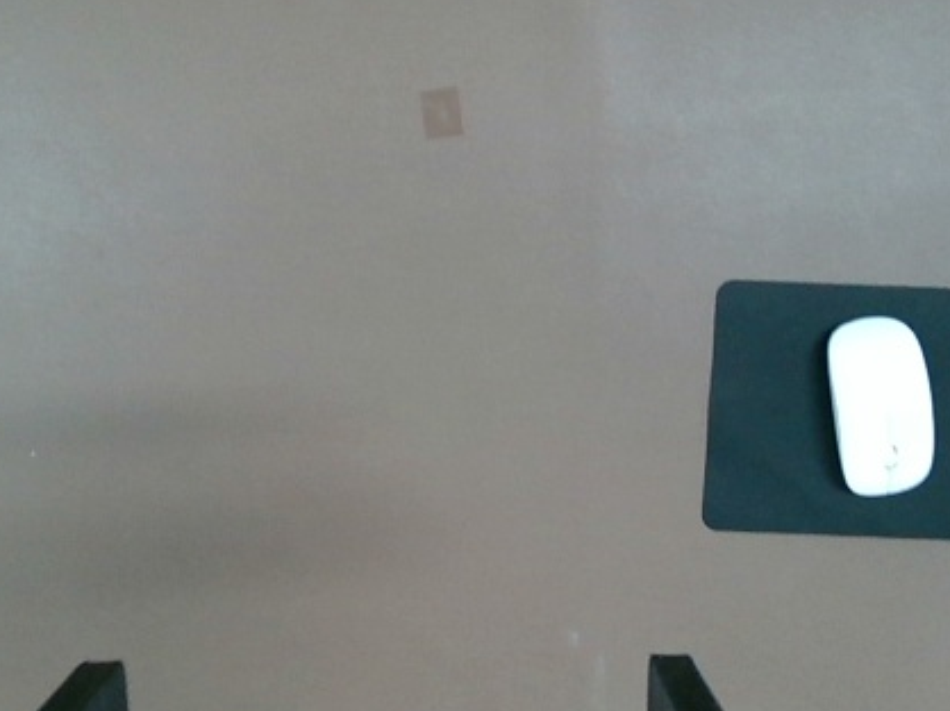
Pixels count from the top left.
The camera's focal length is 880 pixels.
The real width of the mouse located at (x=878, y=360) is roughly 59mm.
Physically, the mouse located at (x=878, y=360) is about 112mm in length.
